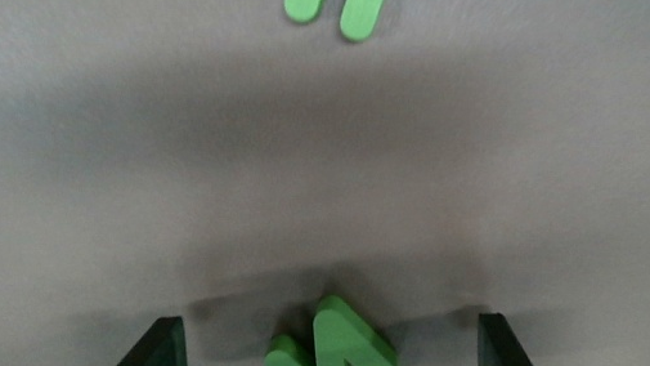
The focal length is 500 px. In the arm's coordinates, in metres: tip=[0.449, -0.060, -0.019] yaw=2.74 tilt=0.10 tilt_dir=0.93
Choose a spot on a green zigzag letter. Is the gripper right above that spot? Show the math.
Green zigzag letter: at (346, 343)
Going straight down, the gripper lands at: (332, 324)
Gap right in the picture ~ 0.005 m
Gap up in the picture ~ 0.006 m, ignoring height (the point only appears below the landing spot because of the viewpoint)
Picture right, in the arm's axes = (cos(yaw), sin(yaw)) = (cos(2.74), sin(2.74)) = (-0.920, 0.391)
Picture up, in the arm's axes = (-sin(yaw), cos(yaw)) = (-0.391, -0.920)
Move = gap right * picture right + gap up * picture up = 0.005 * (-0.920, 0.391) + 0.006 * (-0.391, -0.920) = (-0.007, -0.004) m
Goal = tip + move = (0.449, -0.060) + (-0.007, -0.004) = (0.442, -0.064) m
Length of the move = sqrt((-0.007)**2 + (-0.004)**2) = 0.008 m
Lined up (within 0.02 m)? 0.008 < 0.02, so yes
